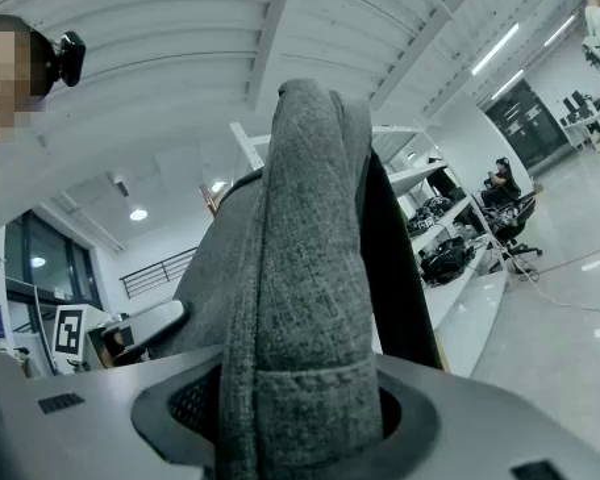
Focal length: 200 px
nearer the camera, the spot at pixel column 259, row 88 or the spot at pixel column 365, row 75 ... spot at pixel column 259, row 88
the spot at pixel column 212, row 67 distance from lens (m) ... 1.16
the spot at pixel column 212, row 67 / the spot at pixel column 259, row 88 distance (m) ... 0.42
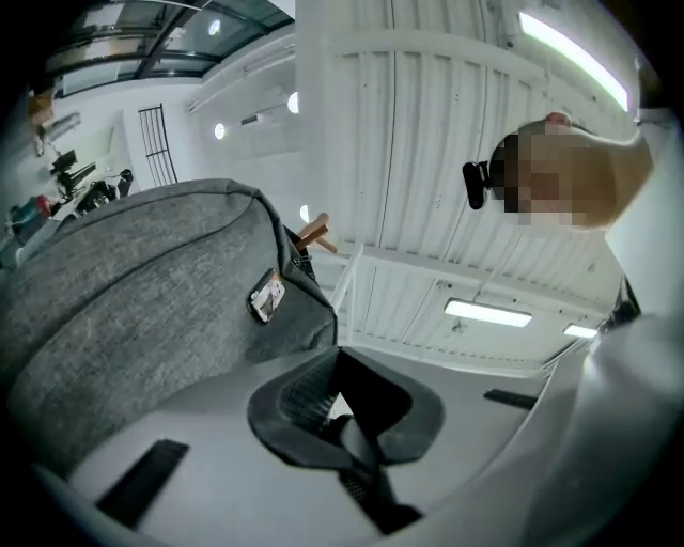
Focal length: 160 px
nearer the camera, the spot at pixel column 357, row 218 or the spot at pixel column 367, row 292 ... spot at pixel column 357, row 218
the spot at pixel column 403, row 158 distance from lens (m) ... 1.09
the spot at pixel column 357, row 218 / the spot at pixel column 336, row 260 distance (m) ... 0.98
